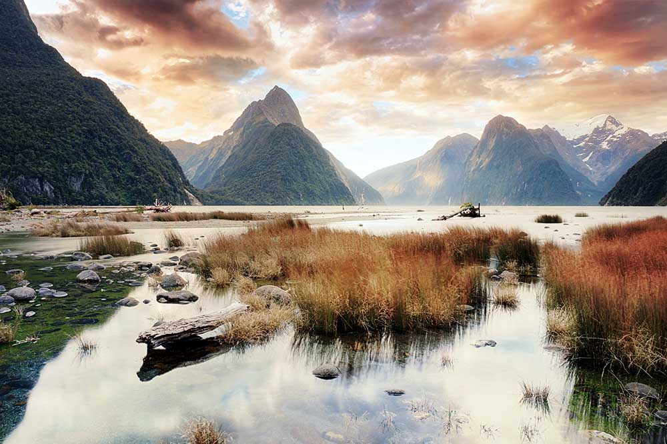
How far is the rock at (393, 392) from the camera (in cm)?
496.1
